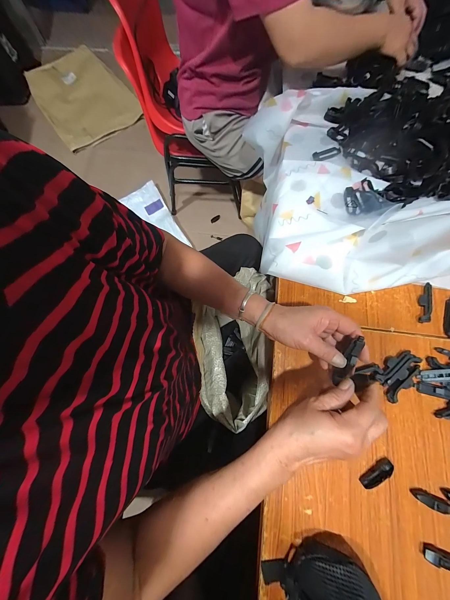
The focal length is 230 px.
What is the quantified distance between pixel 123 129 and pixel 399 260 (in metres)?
1.590

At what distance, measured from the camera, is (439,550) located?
31.3cm

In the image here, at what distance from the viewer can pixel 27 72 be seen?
1272 millimetres

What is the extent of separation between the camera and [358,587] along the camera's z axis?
0.267 meters

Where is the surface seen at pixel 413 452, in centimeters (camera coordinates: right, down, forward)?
(28.9, 23.2, 34.9)

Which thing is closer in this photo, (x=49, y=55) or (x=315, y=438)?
(x=315, y=438)

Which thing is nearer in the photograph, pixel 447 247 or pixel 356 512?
pixel 356 512

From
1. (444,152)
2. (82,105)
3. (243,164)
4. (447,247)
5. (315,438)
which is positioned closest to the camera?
(315,438)

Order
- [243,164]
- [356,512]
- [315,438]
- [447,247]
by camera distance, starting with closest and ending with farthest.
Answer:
[315,438] < [356,512] < [447,247] < [243,164]

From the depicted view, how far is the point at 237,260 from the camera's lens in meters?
0.641

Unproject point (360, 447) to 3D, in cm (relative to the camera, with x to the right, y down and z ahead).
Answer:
(13.6, 14.8, 23.0)

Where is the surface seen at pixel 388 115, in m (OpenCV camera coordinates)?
(0.346, -0.391, 0.484)

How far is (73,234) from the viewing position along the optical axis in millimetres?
213

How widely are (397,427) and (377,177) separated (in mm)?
469

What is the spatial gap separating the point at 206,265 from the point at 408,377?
0.367 m

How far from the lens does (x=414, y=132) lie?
0.478 metres

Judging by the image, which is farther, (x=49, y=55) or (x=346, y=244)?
(x=49, y=55)

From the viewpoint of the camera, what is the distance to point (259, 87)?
658mm

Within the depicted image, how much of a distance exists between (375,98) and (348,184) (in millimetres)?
223

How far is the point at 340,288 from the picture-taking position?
1.338 ft

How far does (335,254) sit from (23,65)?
6.577 feet

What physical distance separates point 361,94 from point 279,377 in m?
0.624

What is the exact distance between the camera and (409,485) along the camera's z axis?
336 mm
